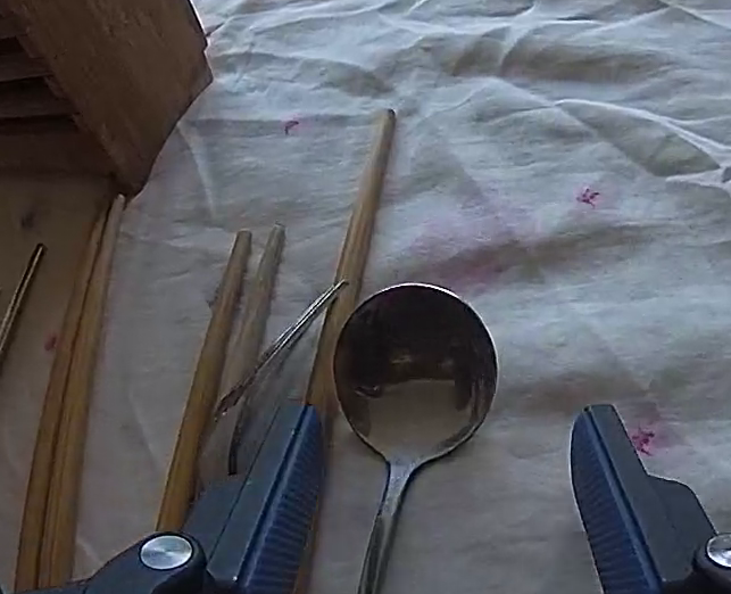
(1) Depth to the spoon at pixel x=415, y=368, please. Round it. Spell it out.
Solution: fifteen centimetres
(2) How far off is the spot at x=622, y=493 from the spoon at pixel x=415, y=368? Round it. Spell it out.
Solution: six centimetres
(3) I'm trying to tell which is farther from the camera, the spot at x=108, y=59 or the spot at x=545, y=265.
Solution: the spot at x=108, y=59
(4) Does the spot at x=438, y=38 or the spot at x=622, y=493 sit farther from the camera?
Solution: the spot at x=438, y=38
(5) Give me the depth of the spot at x=424, y=100. Round it. Spell it out.
Solution: twenty centimetres
(6) I'm trying to figure out if the spot at x=430, y=504 or the spot at x=74, y=521 is closer to the camera. Which?
Solution: the spot at x=430, y=504
